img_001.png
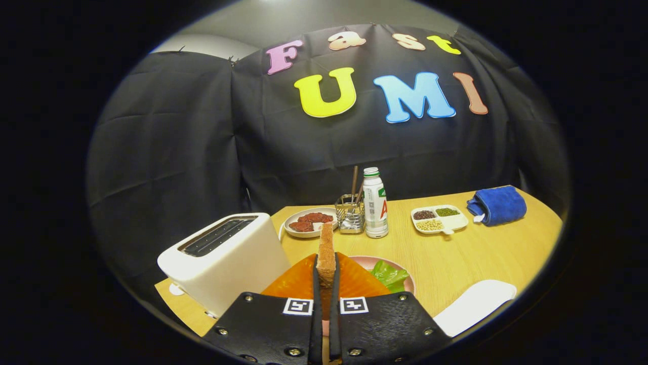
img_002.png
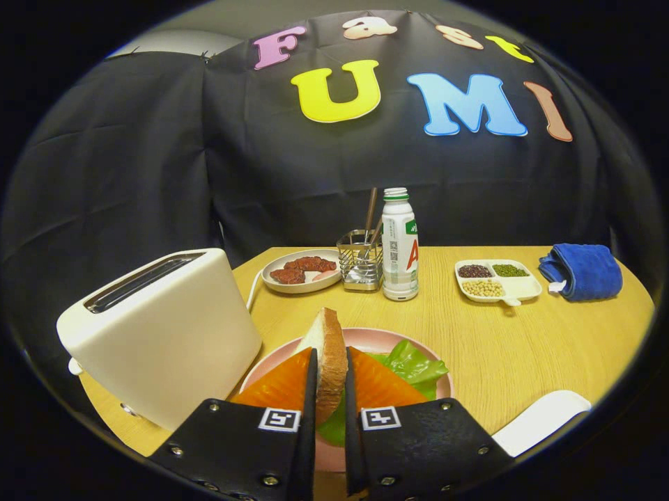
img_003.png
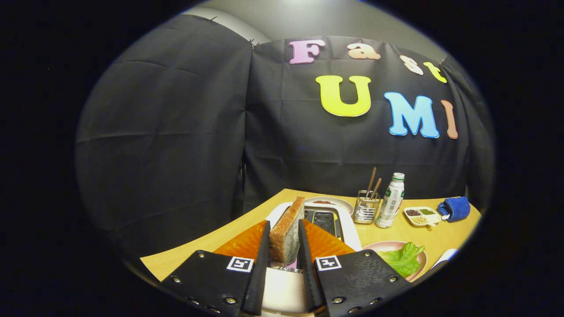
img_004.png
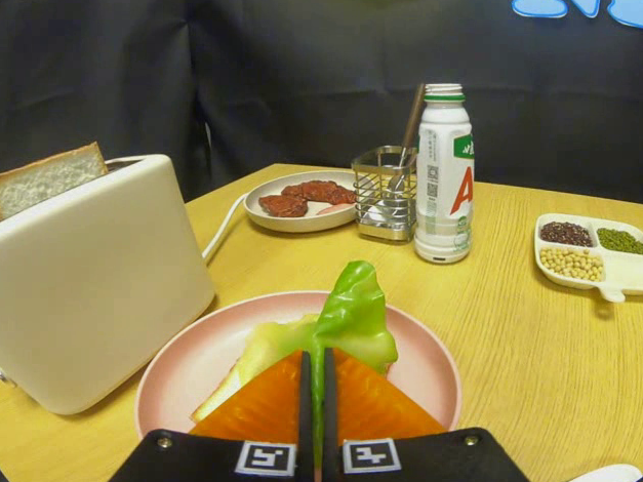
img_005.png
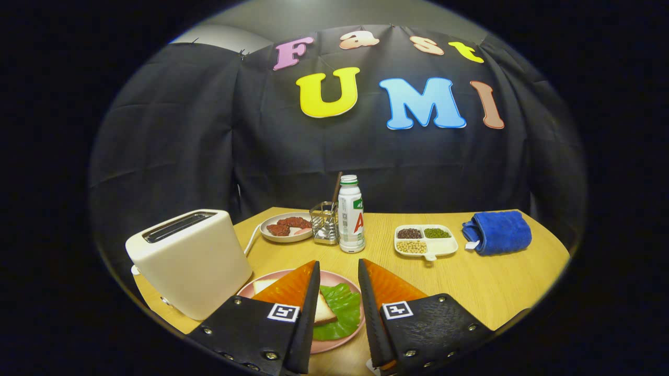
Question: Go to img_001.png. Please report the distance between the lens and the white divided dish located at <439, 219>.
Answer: 401mm

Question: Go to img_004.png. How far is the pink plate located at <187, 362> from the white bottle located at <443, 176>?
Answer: 295mm

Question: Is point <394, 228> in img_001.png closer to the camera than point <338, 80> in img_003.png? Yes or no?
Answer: Yes

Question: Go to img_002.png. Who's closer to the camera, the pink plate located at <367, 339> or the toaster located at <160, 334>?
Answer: The toaster

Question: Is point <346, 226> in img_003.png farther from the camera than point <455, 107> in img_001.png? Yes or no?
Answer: No

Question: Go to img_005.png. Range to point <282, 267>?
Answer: 353mm

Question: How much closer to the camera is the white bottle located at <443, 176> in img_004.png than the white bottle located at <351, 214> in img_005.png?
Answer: 75mm

